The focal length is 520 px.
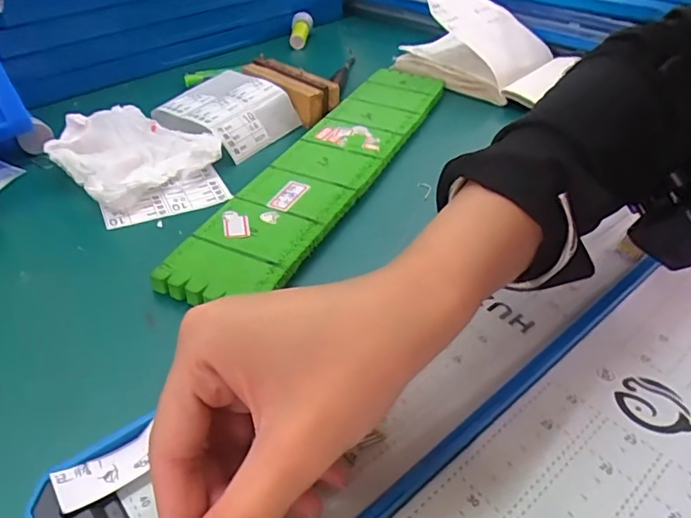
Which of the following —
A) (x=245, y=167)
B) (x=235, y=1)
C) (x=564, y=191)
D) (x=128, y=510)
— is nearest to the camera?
(x=128, y=510)

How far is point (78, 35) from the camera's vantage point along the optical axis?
0.459m

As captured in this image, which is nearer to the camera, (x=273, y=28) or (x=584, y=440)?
(x=584, y=440)

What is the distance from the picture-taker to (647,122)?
252 mm

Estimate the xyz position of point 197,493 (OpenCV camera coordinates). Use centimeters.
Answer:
(-4.8, 7.7, 16.7)

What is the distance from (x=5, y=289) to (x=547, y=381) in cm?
29.4

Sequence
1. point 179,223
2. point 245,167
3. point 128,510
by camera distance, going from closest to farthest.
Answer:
point 128,510
point 179,223
point 245,167

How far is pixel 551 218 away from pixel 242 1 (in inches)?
19.67

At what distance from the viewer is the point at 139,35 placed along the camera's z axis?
0.509 m

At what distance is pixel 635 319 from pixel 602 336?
26 millimetres

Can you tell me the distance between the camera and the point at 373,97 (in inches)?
18.71

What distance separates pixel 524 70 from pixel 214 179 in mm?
340

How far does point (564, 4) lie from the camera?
61.1 centimetres

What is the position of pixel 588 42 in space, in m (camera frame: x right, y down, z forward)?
(0.248, -0.222, 0.555)

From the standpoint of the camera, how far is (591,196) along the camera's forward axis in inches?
8.92

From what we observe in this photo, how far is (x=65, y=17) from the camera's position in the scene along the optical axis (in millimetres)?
441

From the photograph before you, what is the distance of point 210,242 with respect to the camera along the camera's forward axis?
301 millimetres

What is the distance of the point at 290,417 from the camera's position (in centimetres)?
16.5

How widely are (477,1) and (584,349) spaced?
451 mm

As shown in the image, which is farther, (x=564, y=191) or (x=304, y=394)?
(x=564, y=191)

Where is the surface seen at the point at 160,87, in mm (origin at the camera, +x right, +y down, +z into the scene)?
(-194, -180, 535)

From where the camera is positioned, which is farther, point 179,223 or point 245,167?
point 245,167

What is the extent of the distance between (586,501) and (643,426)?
4.9 centimetres
